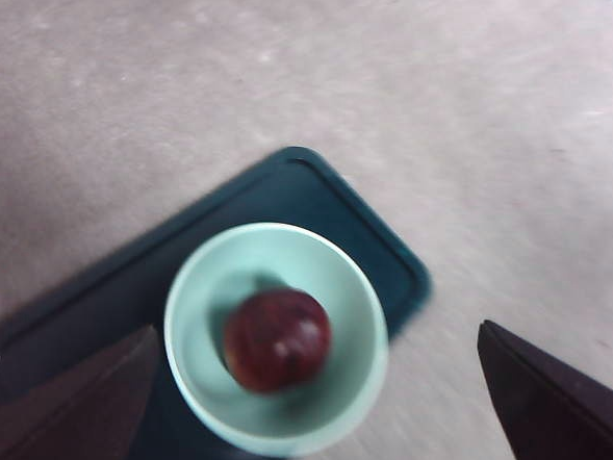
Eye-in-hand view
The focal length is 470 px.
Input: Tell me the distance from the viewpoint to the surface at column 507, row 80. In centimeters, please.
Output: 51.2 centimeters
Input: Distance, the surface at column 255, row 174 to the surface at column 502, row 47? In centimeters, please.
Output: 35.8 centimeters
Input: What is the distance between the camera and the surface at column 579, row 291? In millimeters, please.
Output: 410 millimeters
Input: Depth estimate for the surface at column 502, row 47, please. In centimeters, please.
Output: 53.8 centimeters
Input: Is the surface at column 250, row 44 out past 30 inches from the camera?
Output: No
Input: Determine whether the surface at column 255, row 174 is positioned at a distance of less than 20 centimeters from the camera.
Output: No
